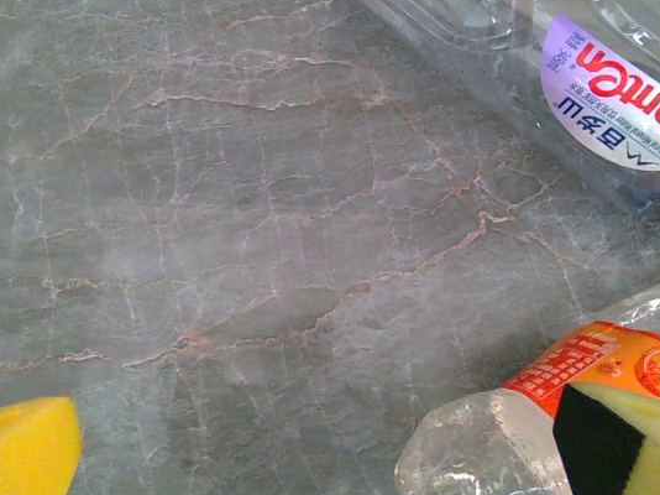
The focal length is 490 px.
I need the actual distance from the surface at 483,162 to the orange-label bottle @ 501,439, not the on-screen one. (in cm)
Around 11.0 cm
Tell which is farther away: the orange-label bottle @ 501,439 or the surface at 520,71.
The surface at 520,71
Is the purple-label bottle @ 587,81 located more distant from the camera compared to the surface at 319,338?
No
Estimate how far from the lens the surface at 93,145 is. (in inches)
Around 7.6 in
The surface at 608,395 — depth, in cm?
Around 8.5 cm
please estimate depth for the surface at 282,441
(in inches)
Around 7.0 in
